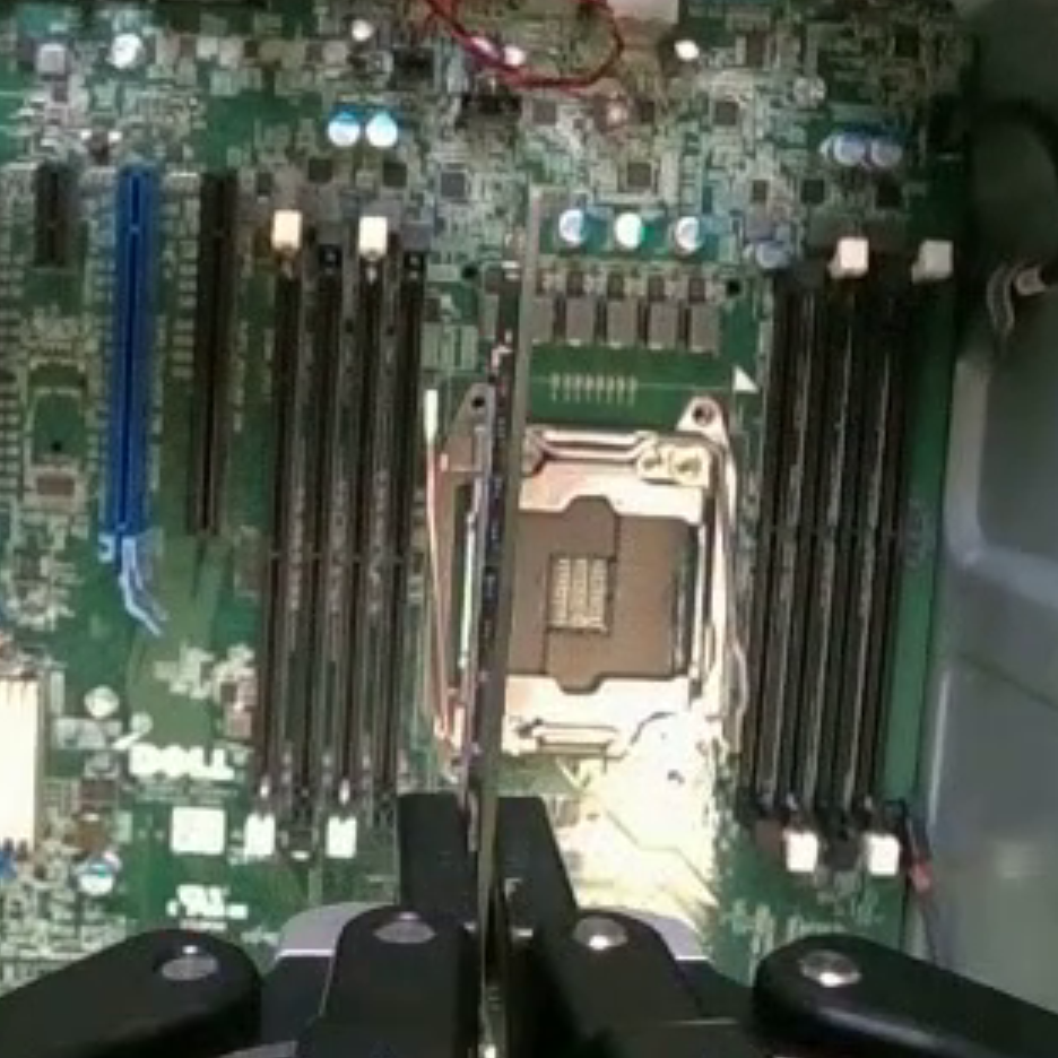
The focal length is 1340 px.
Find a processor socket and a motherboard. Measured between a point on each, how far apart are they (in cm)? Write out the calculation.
Processor socket: at (622, 544), depth ≈ 34.1 cm
Motherboard: at (201, 395), depth ≈ 33.0 cm
Gap in the image plane ≈ 11.2 cm
Depth gap = 34.1 - 33.0 = 1.1 cm
Total distance = √(gap in the image plane² + depth gap²) = √(11.2² + 1.1²) = 11.3 cm
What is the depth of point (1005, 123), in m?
0.312
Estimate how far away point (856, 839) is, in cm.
33.3
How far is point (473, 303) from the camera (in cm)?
33.8
